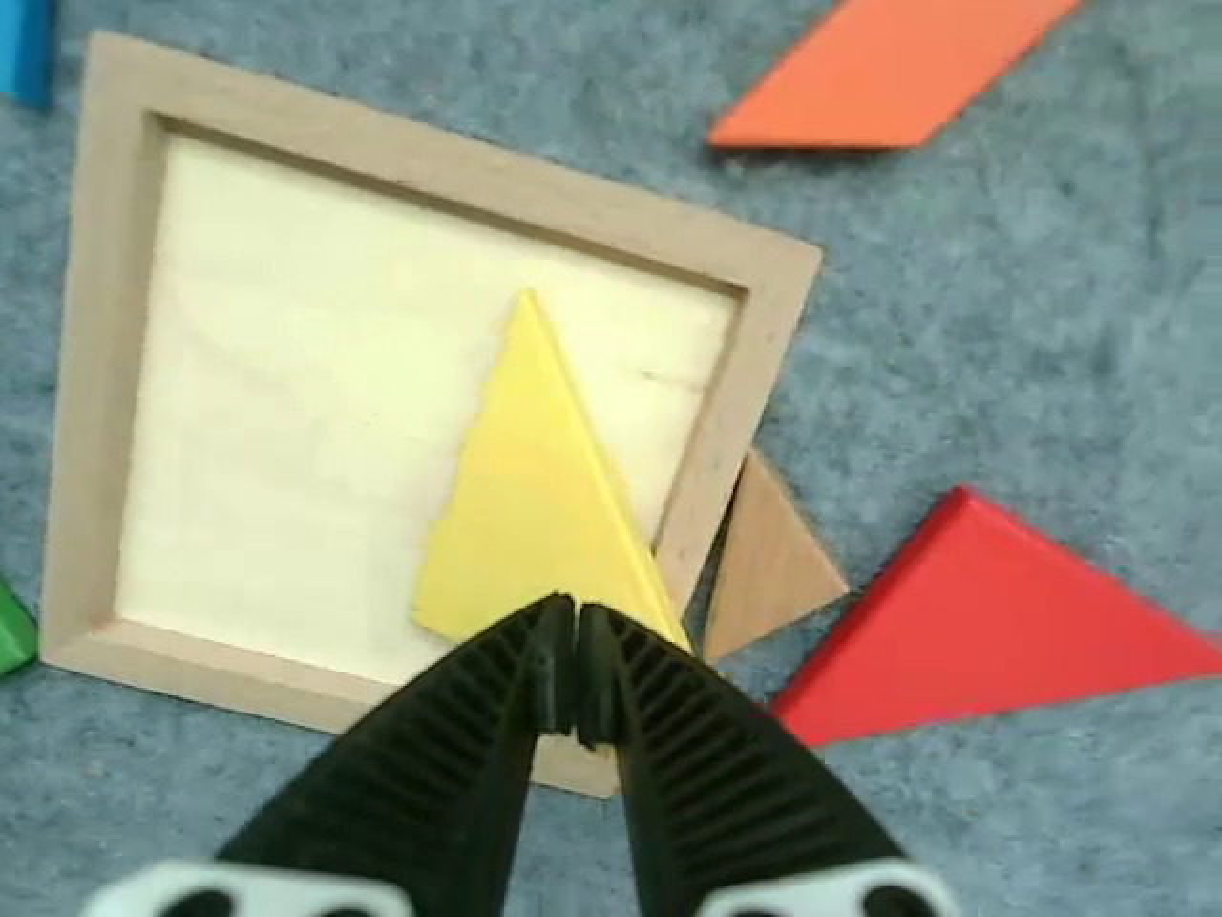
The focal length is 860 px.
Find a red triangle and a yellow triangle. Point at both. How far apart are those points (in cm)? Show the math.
Red triangle: pixel (974, 614), depth ≈ 16.4 cm
Yellow triangle: pixel (526, 518), depth ≈ 15.9 cm
Offset across the image ≈ 8.7 cm
Depth offset = 16.4 - 15.9 = 0.5 cm
Total distance = √(offset across the image² + depth offset²) = √(8.7² + 0.5²) = 8.7 cm
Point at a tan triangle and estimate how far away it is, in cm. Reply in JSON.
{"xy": [764, 564], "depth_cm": 16.1}
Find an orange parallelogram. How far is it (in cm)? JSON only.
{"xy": [888, 67], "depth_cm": 13.2}
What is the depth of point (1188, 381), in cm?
15.7
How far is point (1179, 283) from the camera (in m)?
0.151
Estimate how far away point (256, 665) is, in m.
0.176
